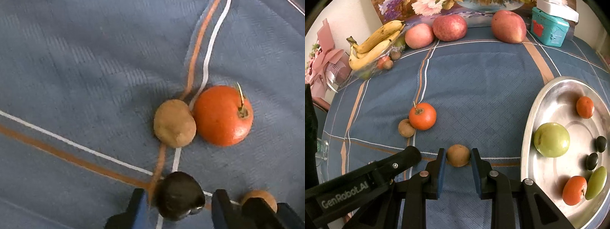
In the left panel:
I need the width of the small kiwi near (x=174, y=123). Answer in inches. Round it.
1 in wide.
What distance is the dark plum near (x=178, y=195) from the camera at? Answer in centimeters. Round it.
It's about 12 cm away.
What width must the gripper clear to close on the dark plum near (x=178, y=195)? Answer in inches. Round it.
I'd estimate 1 in.
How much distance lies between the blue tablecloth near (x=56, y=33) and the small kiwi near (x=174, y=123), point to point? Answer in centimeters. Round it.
Straight line: 8 cm.
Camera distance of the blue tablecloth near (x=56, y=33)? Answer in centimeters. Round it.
Around 12 cm.
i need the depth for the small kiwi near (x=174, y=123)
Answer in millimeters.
It's about 124 mm away.
